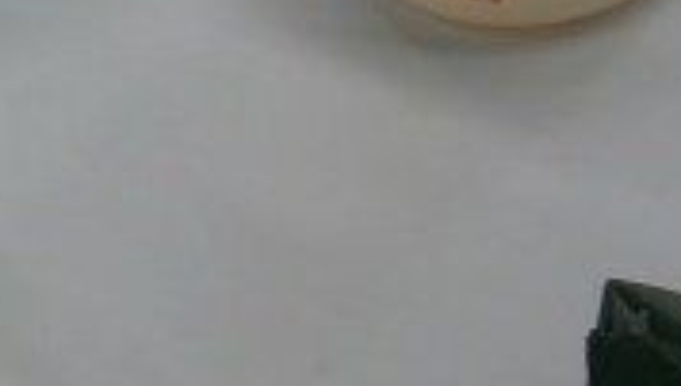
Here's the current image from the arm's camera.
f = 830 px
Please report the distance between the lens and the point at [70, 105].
By my estimate, the point at [70, 105] is 25.4 cm from the camera.

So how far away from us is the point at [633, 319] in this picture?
The point at [633, 319] lies at roughly 9.5 cm from the camera.

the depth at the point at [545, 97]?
The camera depth at the point at [545, 97] is 23.3 cm.

